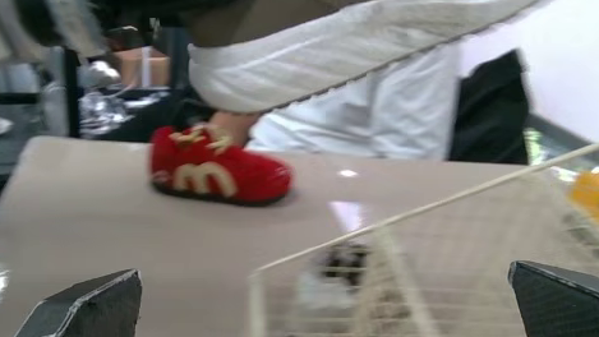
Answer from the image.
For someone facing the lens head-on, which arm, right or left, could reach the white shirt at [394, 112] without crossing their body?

left

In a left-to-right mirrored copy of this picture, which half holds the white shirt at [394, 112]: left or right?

left

